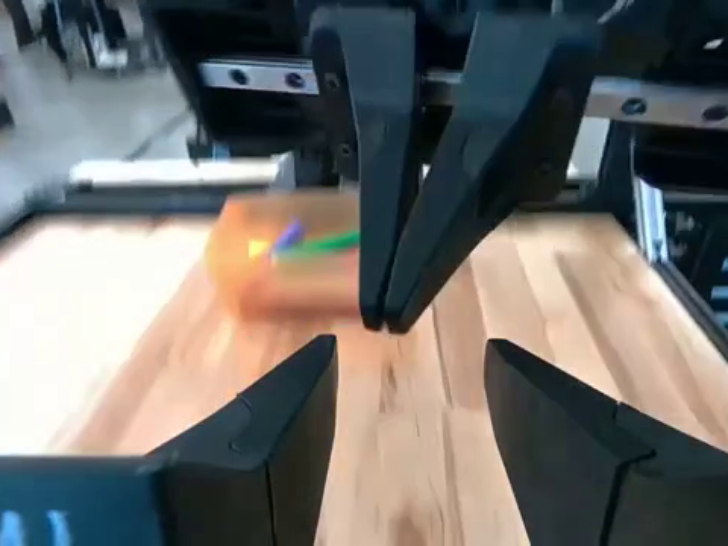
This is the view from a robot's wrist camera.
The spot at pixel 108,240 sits 23.0 inches from the camera.
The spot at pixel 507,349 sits 3.9 inches from the camera.
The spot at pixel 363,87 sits 4.9 inches from the camera.
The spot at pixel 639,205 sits 21.0 inches from the camera.
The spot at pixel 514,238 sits 21.9 inches from the camera.
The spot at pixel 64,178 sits 27.6 inches from the camera.
